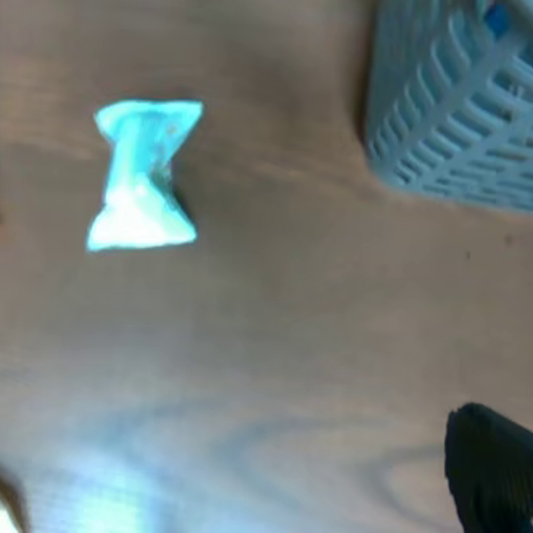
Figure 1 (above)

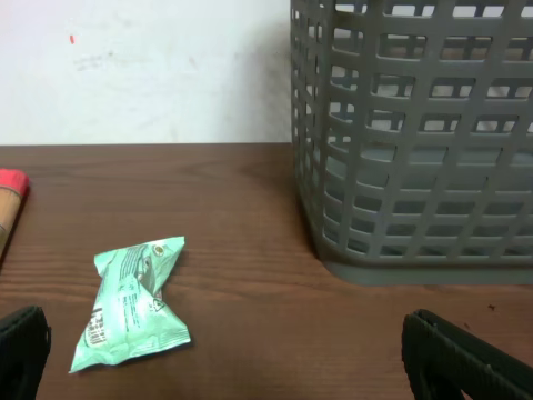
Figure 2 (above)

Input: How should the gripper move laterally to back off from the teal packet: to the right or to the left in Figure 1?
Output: Right.
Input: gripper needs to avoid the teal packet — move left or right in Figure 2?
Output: Right.
